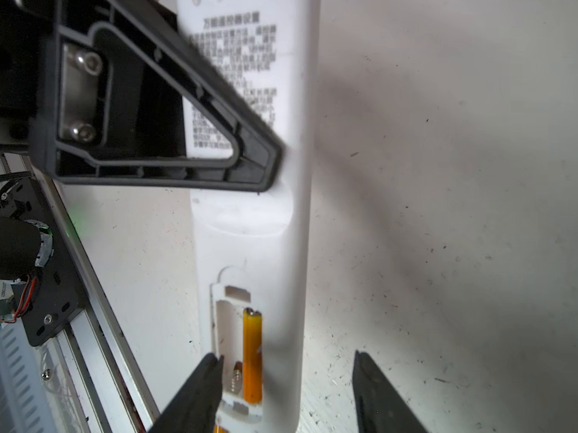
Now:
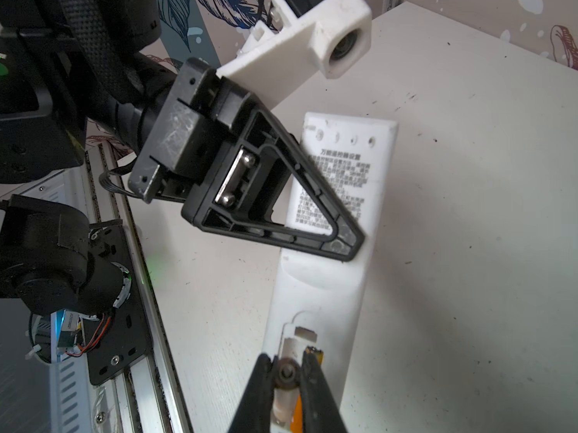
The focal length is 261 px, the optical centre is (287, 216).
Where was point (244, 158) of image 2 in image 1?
moved
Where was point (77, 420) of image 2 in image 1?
[28, 380]
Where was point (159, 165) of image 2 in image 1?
moved
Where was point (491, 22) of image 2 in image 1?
out of view
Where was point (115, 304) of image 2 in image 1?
[38, 264]
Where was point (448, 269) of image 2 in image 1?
[400, 152]
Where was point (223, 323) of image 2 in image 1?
[157, 261]
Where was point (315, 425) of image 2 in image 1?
on the gripper
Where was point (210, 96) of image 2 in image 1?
moved
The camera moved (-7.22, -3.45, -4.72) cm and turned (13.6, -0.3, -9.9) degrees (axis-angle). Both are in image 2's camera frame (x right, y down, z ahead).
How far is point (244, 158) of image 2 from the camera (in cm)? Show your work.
Match in image 1: it moved, so can't triangulate
Depth by eye: about 12.6 cm
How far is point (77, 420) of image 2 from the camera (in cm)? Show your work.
Match in image 1: (28, 380)
Lens distortion: small, but non-square pixels can throw off triangulation
Depth by eye: about 28.0 cm
